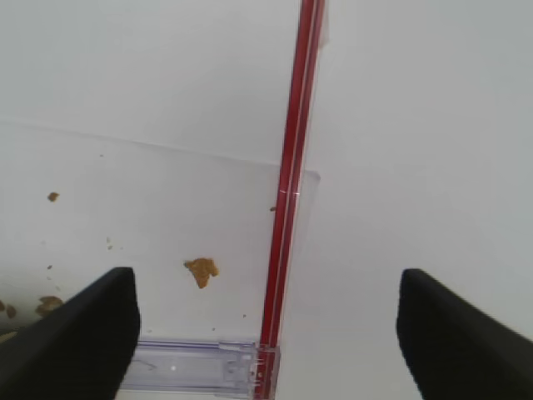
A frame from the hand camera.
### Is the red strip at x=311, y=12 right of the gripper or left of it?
right

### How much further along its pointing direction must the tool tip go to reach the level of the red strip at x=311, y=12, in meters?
0.104

